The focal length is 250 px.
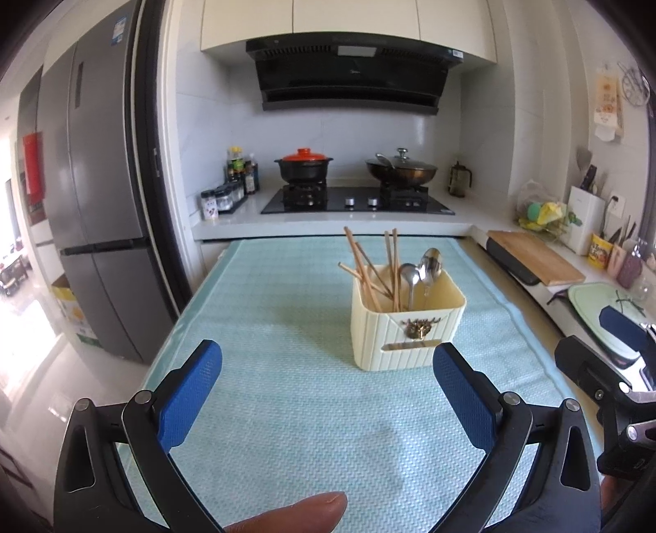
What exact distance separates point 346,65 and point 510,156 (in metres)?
0.79

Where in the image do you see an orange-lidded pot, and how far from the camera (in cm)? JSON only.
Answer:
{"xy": [304, 164], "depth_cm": 92.8}

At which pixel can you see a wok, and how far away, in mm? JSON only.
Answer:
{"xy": [402, 170], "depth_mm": 879}

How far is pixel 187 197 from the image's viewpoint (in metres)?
0.77

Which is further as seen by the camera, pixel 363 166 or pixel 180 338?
pixel 363 166

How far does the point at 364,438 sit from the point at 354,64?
4.074ft

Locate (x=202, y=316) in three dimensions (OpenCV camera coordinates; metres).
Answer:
(-0.265, 0.095, 0.491)

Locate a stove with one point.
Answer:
[357, 199]

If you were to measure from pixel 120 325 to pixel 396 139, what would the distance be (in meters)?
1.77

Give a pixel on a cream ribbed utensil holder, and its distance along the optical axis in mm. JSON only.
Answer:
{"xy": [406, 328], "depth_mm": 324}

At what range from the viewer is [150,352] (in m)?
1.08

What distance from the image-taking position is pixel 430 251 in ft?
1.32

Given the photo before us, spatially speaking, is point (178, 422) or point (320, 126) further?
point (320, 126)

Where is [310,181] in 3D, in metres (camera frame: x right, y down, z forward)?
(-0.065, -0.370, 0.993)

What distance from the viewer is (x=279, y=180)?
4.175ft

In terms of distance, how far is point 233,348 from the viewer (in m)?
0.42

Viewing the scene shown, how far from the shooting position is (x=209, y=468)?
22.4cm

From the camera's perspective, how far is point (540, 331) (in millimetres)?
403

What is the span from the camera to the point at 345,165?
1242mm

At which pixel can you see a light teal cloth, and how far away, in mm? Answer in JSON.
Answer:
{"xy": [287, 312], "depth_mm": 508}

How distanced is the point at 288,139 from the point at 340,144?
26.9 cm

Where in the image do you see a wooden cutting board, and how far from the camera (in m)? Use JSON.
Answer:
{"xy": [533, 256], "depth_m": 0.534}

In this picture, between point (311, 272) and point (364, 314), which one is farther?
point (311, 272)
